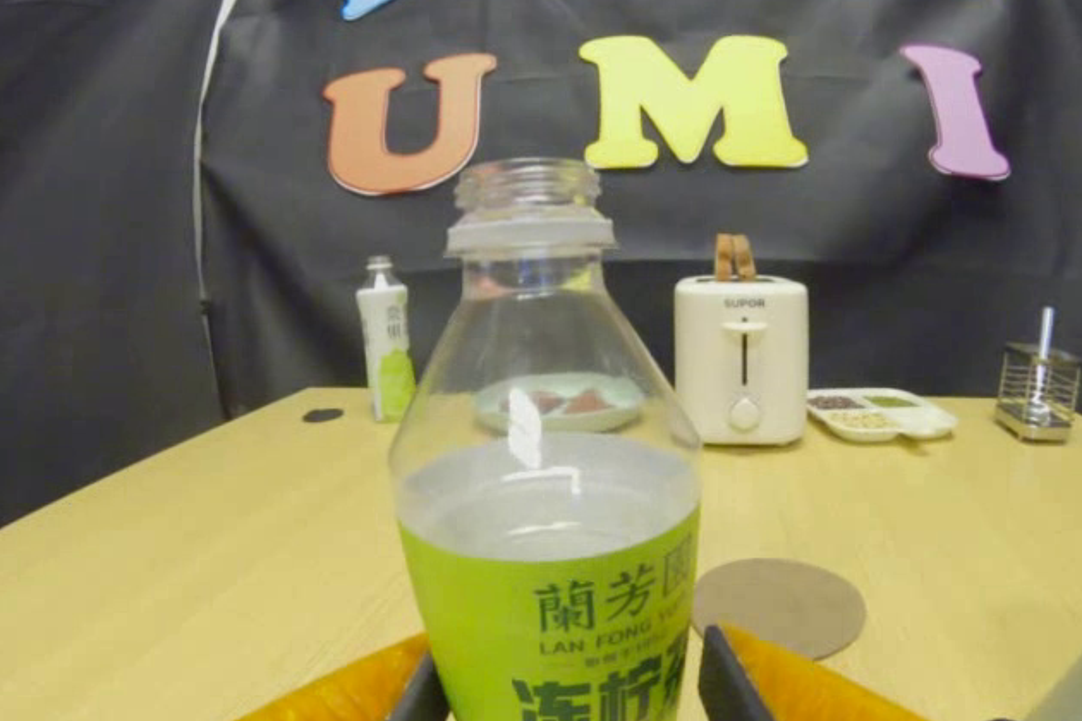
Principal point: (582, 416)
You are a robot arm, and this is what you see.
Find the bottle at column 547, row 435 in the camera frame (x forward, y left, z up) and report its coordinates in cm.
(9.0, 0.6, -0.3)
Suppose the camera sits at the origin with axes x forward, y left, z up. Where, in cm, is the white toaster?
(45.0, -13.3, 9.8)
